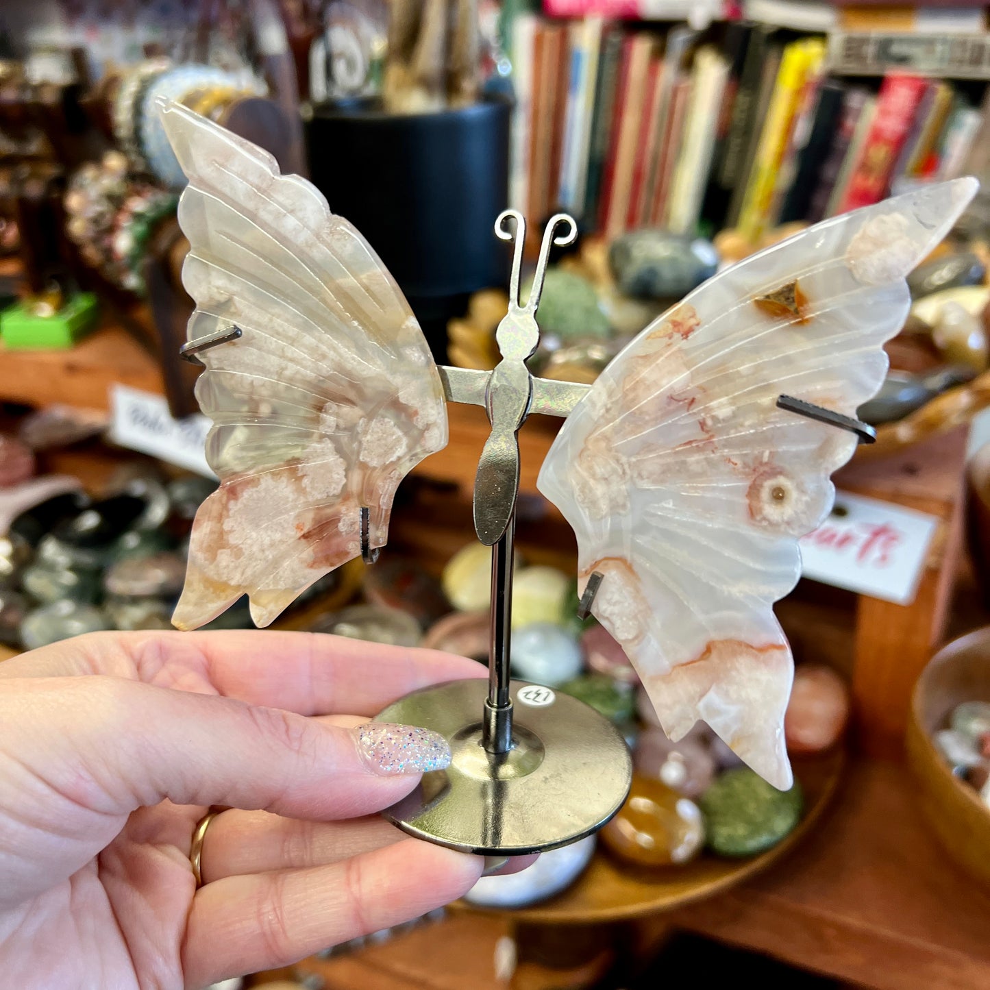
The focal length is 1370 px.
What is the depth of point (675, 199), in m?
1.269
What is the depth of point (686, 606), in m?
0.664
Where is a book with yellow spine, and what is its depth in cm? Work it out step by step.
Pixel: (778, 131)
Opposite edges: (745, 236), (810, 38)
Apparent span = sqrt((810 - 745)**2 + (236 - 38)**2) = 208 px
Actual span ~ 18.2 cm
Depth = focal length * actual span / apparent span = 1370 * 18.2 / 208 = 119.9 cm
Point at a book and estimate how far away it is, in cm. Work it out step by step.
Pixel: (725, 124)
Opposite edges: (711, 229), (740, 21)
Apparent span = sqrt((740 - 711)**2 + (229 - 21)**2) = 210 px
Actual span ~ 18.8 cm
Depth = focal length * actual span / apparent span = 1370 * 18.8 / 210 = 122.6 cm
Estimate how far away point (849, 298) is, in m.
0.609
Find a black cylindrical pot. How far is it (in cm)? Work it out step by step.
Pixel: (418, 194)
Opposite edges: (357, 101), (480, 287)
Apparent span = sqrt((480 - 357)**2 + (287 - 101)**2) = 223 px
Actual span ~ 15.1 cm
Depth = focal length * actual span / apparent span = 1370 * 15.1 / 223 = 92.8 cm
